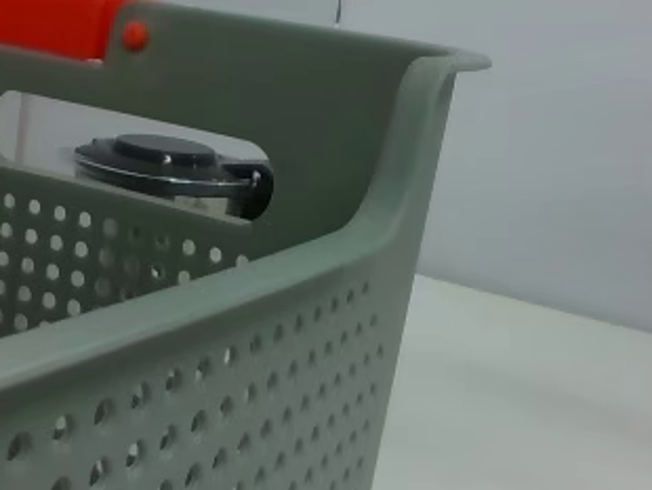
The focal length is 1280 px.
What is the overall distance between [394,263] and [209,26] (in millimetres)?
117

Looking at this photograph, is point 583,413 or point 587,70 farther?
point 587,70

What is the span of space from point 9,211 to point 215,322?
0.228 metres

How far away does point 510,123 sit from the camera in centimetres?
91.3

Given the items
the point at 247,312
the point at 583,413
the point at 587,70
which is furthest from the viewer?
the point at 587,70

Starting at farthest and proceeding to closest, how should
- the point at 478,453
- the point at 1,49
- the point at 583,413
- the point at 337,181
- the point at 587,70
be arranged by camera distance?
the point at 587,70 > the point at 583,413 > the point at 478,453 > the point at 1,49 > the point at 337,181

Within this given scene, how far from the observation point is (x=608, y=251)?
895 millimetres

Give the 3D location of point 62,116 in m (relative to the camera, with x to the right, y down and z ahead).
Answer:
(-0.132, -0.064, 0.634)

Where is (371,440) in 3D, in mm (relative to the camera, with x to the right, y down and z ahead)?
(12, 51, 332)

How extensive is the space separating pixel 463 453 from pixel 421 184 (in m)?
0.310

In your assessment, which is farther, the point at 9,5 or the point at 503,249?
the point at 503,249

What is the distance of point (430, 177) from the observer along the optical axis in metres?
0.326

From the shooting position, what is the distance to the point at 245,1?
0.927m

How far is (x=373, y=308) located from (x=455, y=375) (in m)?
0.417

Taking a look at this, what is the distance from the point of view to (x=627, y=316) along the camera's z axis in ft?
2.938

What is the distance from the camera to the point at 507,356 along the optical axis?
0.767 m

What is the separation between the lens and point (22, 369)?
15.8 centimetres

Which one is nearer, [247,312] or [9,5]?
[247,312]

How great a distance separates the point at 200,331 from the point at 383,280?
0.100 m

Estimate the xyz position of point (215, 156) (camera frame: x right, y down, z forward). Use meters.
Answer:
(-0.050, -0.040, 0.582)

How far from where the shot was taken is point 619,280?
89.5cm

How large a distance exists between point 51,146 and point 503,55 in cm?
39.2

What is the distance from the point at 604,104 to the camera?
885 mm
